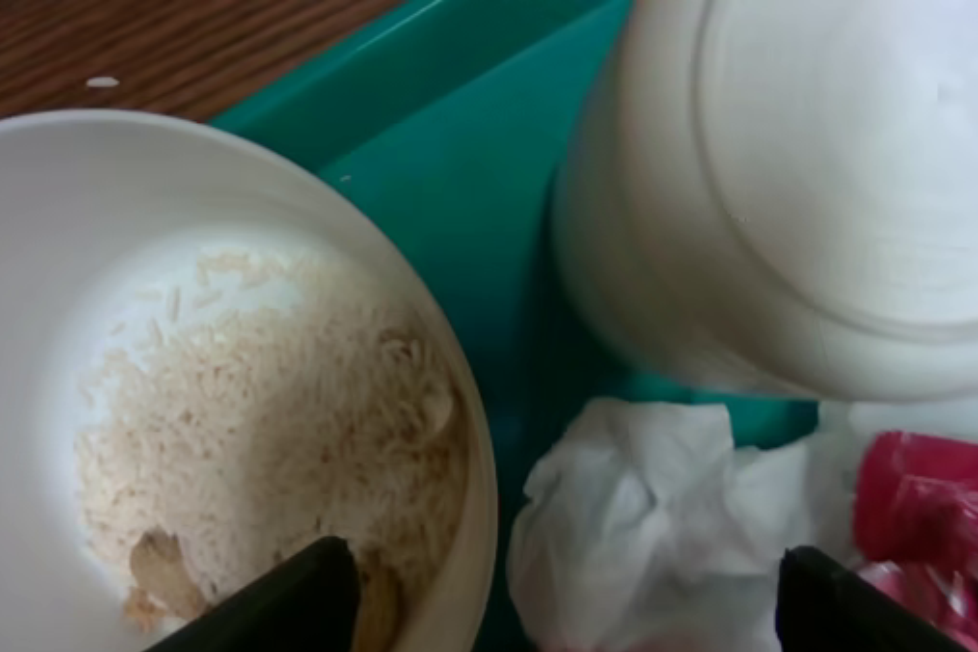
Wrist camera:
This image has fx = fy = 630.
Reaching the teal plastic serving tray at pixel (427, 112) means the fingers travel 0.03 metres to the left, 0.06 metres up and 0.08 metres forward.
In image space, the end effector points at the white bowl at pixel (93, 191) after moving up.
Seen from the wrist camera, the white bowl at pixel (93, 191) is offset from the fingertips by 0.08 metres to the left.
In the pointing direction, the distance still to close between the jaws and the white bowl at pixel (93, 191) is 0.04 metres.
